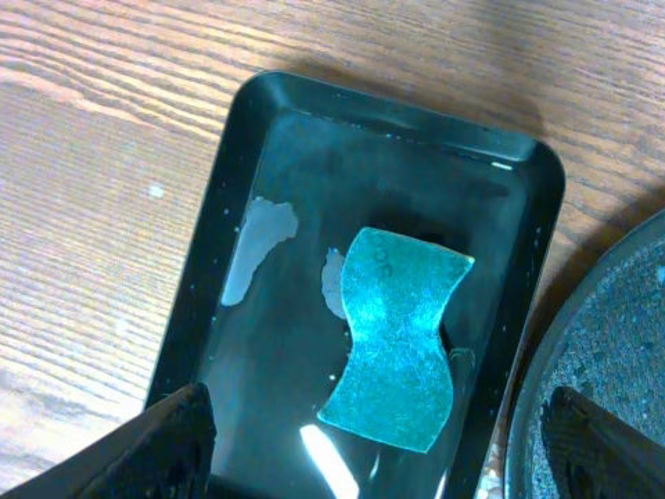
Input: i need the depth for the surface at (525, 155)
Answer in inches. Just the number.
Output: 9.6
Input: Depth to the teal sponge located at (396, 340), please. Answer in inches. Just the number.
Output: 9.7
Input: Estimate the true distance between the surface at (50, 136) and the teal sponge located at (396, 340). Answer in inches. Just the number.
Output: 10.6
Input: Measure the straight-line distance from the surface at (529, 90) to the surface at (308, 40). Answer in inches. Just the number.
Output: 5.7
Input: Estimate the true distance between the surface at (136, 323) and the surface at (525, 155). Answer in inches. Just the number.
Output: 10.4
Input: How far away from the viewer does the surface at (529, 90) sit in inches? Just the number.
Output: 10.5
Input: Which is at less depth: the surface at (513, 459) or the surface at (50, 136)?
Output: surface at (513, 459)
